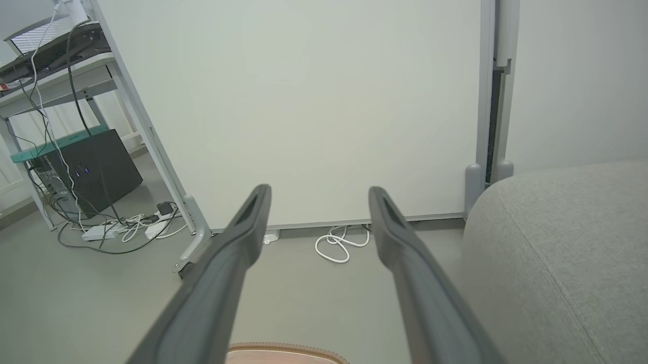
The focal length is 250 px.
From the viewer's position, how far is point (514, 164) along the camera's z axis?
66.2cm

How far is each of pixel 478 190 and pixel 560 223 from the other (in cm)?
44.8

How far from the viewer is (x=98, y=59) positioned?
0.80 metres

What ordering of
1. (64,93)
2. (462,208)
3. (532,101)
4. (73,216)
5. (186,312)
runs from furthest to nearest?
(73,216), (64,93), (462,208), (532,101), (186,312)

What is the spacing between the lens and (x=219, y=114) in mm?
745

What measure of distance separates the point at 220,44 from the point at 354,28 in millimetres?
353

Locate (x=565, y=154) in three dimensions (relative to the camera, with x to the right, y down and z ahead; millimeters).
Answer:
(644, -70, 621)

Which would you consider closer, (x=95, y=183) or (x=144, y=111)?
(x=144, y=111)

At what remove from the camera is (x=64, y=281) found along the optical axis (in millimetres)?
1025

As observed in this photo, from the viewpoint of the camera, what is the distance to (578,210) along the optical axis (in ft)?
0.97

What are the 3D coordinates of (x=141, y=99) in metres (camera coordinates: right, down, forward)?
(-0.569, -0.259, 0.769)

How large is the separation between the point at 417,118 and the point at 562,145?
0.38 m

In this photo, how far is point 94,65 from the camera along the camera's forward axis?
2.792ft

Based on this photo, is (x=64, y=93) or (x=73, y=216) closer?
(x=64, y=93)

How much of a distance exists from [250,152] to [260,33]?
0.34 meters

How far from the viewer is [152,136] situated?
0.83 m

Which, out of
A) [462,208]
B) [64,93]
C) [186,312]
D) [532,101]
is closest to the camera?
[186,312]

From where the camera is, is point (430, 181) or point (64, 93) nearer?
point (430, 181)

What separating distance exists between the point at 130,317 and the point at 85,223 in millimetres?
1172

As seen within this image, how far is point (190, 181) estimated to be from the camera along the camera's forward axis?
0.89 meters

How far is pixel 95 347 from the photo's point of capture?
690mm

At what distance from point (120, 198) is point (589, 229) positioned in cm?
242.5

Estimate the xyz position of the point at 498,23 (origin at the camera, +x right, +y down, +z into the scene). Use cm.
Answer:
(39.5, -35.1, 52.6)
